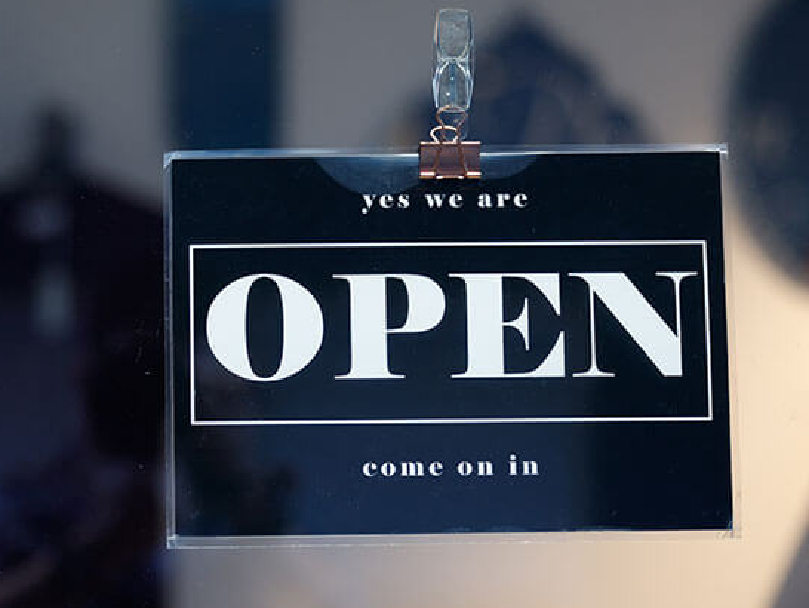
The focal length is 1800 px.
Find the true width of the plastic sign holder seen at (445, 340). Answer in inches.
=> About 9.1 in.
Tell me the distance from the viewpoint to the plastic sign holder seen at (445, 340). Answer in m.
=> About 0.751 m.
